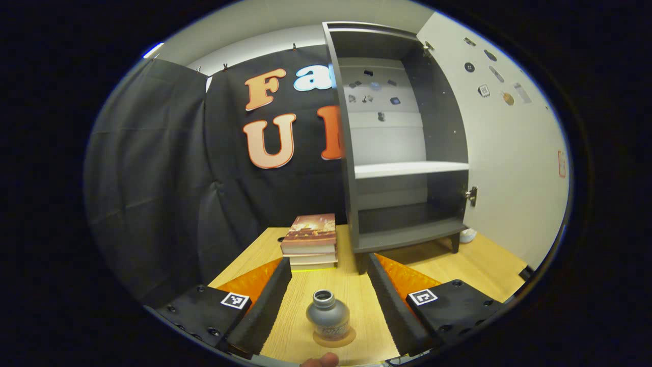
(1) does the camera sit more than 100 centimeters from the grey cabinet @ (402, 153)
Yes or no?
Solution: no
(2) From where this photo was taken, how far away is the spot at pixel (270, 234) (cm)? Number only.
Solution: 82.1
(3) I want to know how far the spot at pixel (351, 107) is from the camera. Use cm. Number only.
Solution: 61.3
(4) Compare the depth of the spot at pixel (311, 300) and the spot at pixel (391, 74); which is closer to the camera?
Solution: spot at pixel (311, 300)
